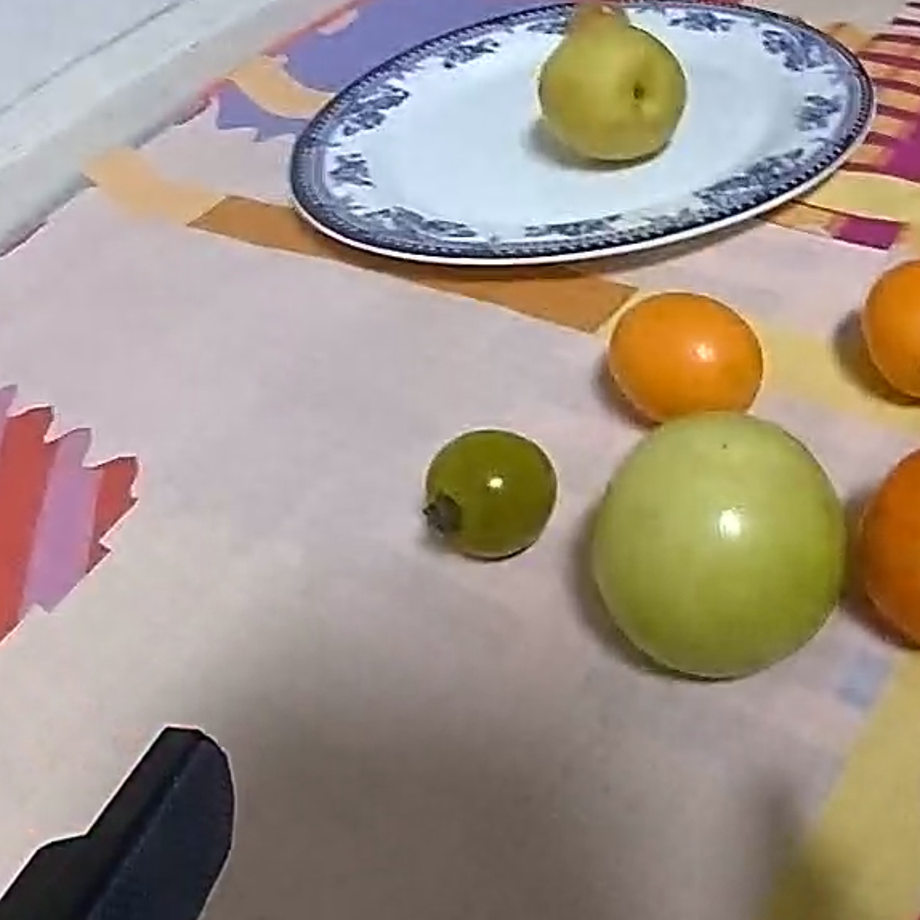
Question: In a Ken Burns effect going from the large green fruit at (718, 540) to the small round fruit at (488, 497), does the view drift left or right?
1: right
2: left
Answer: 2

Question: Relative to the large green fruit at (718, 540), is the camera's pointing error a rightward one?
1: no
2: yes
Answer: 1

